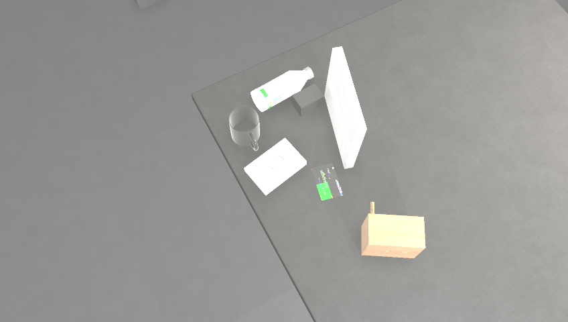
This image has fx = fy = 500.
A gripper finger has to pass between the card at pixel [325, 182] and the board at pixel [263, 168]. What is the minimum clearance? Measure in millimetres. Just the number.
16

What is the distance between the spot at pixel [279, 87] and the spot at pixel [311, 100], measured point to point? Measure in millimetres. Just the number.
85

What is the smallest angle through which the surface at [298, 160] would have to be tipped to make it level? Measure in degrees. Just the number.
0

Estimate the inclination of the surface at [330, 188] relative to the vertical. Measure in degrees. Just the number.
90

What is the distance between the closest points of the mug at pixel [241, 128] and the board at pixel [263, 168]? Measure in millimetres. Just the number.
15

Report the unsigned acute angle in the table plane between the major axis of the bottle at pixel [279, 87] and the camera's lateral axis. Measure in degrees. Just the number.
33

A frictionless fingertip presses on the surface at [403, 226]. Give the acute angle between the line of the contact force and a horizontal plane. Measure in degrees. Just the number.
90

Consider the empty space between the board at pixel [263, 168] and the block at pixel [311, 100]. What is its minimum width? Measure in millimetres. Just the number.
78

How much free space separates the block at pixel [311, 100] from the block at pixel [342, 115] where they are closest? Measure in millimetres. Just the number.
10

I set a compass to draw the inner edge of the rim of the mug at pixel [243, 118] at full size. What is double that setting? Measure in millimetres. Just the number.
67

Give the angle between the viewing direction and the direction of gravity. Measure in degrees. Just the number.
24

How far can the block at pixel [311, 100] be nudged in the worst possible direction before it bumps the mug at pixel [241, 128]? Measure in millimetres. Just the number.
106

